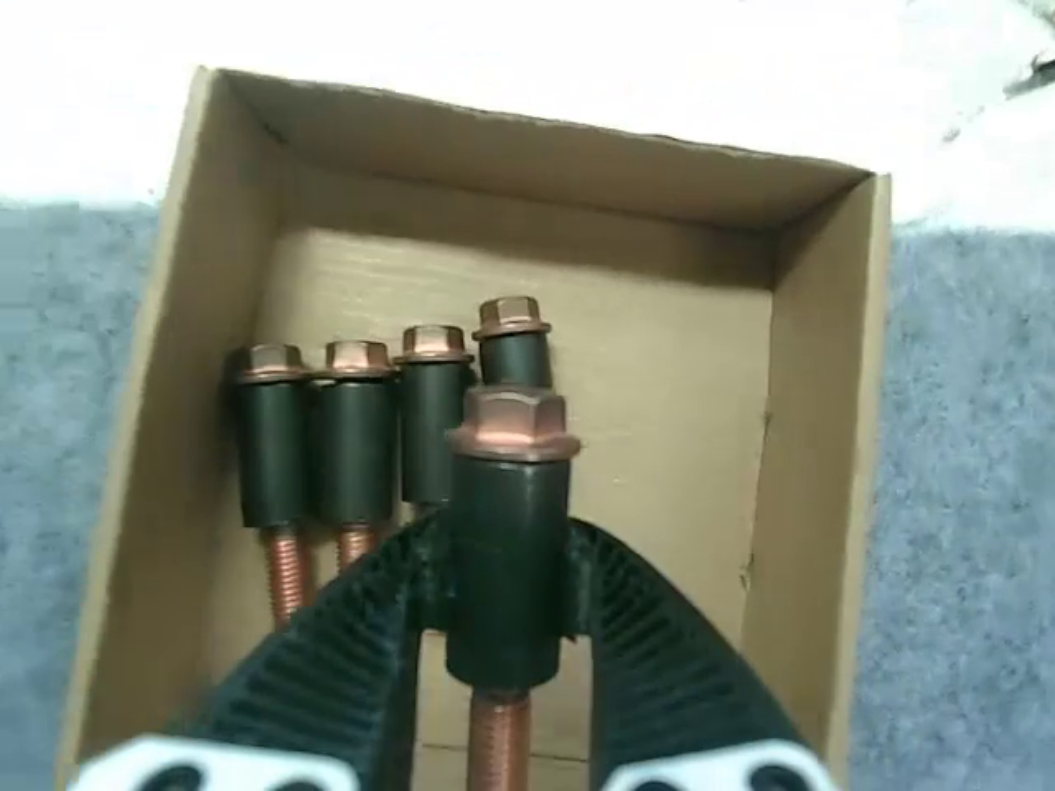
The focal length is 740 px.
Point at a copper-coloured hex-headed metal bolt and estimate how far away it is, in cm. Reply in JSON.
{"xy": [266, 374], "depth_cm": 17.9}
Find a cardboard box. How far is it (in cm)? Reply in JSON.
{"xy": [704, 279], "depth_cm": 21.1}
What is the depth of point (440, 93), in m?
0.160
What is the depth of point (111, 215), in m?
0.200
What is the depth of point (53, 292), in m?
0.196
